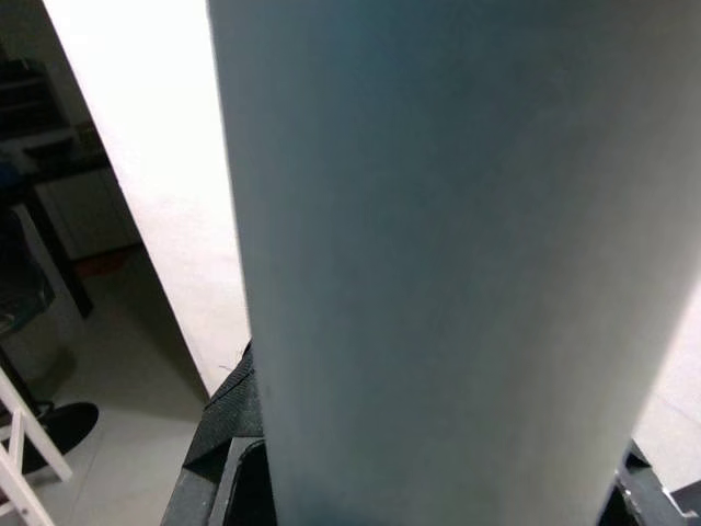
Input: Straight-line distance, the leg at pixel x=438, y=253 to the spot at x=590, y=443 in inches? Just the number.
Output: 1.5
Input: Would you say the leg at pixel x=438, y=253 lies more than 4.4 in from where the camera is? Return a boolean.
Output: False
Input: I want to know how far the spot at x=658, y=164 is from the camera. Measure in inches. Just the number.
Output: 2.4
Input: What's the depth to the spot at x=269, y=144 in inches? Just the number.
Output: 2.7
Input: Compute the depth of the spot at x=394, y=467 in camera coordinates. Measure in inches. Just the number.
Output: 2.5
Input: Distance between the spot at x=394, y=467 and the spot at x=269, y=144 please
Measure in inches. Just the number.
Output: 2.0
